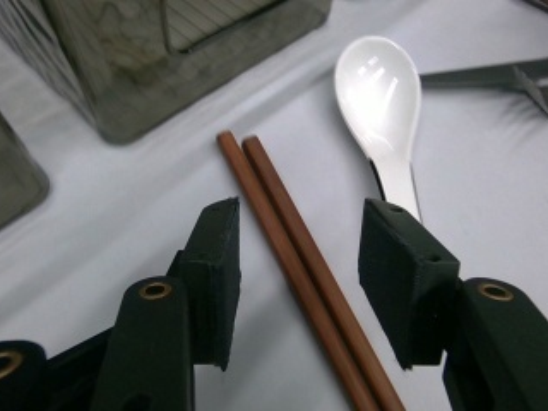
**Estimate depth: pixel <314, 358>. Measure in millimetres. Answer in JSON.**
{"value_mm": 130}

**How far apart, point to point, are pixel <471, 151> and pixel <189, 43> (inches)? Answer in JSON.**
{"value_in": 5.6}

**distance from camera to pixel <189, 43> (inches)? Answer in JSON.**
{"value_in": 5.9}

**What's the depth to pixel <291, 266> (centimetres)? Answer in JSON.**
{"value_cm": 13.9}

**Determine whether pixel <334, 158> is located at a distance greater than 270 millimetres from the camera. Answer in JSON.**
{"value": false}

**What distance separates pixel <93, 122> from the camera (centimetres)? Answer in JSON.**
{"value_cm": 15.7}

